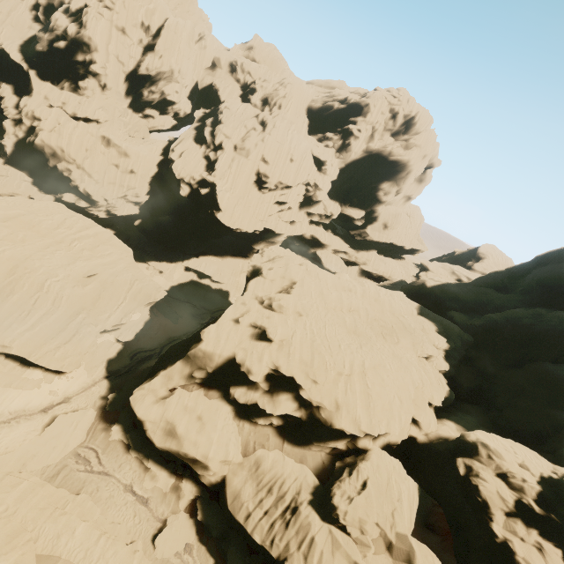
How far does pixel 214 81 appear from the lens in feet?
209

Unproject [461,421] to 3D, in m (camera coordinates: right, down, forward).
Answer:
(17.00, 13.24, 26.73)

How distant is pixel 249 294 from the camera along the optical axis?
3450cm

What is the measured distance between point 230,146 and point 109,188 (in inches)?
960

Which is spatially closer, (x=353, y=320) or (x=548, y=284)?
(x=353, y=320)

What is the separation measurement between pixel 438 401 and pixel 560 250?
31858 mm

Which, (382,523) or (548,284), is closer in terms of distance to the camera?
(382,523)

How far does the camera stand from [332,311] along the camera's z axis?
33.1 metres

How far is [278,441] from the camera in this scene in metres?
23.6

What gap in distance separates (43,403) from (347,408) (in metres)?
27.7

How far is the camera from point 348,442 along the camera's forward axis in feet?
75.2

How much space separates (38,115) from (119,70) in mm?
15261

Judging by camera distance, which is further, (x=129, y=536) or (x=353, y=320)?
(x=353, y=320)

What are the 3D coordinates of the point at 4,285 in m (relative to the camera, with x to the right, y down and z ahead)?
(-26.24, 0.29, 26.70)

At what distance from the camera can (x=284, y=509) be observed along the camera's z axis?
64.5ft

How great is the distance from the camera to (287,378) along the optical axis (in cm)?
2519

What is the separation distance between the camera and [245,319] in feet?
98.7

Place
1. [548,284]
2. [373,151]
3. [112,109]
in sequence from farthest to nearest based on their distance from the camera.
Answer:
1. [373,151]
2. [112,109]
3. [548,284]

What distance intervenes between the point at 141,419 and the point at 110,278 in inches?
756

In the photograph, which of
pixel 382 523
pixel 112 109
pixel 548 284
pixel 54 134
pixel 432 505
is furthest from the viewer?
pixel 112 109

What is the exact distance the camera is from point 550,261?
134 ft

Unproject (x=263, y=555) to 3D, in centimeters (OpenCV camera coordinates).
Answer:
(-123, 1856, 1912)

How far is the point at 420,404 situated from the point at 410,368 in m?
3.26
